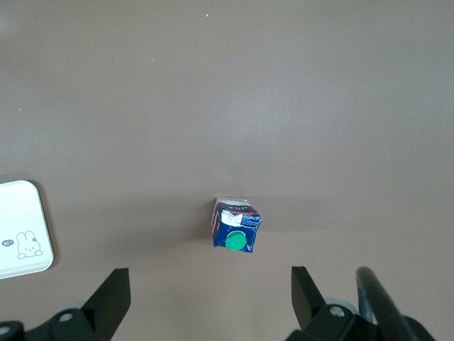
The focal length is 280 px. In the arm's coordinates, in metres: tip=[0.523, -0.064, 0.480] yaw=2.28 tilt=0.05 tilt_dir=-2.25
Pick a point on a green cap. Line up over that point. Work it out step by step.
Green cap: pixel (236, 241)
Spot straight below the gripper: (224, 182)
Error right in the image ≈ 0.023 m
Error up in the image ≈ -0.074 m
Image right, in the arm's axes = (cos(yaw), sin(yaw)) = (cos(2.28), sin(2.28)) = (-0.651, 0.759)
Image up, in the arm's axes = (-sin(yaw), cos(yaw)) = (-0.759, -0.651)
Move = error right × image right + error up × image up = 0.023 × (-0.651, 0.759) + (-0.074) × (-0.759, -0.651) = (0.041, 0.066) m
Target = tip + move = (0.523, -0.064) + (0.041, 0.066) = (0.564, 0.002) m
Length of the move = √(0.041² + 0.066²) = 0.078 m
Lined up before moving (within 0.02 m)? 0.078 ≥ 0.02, so no
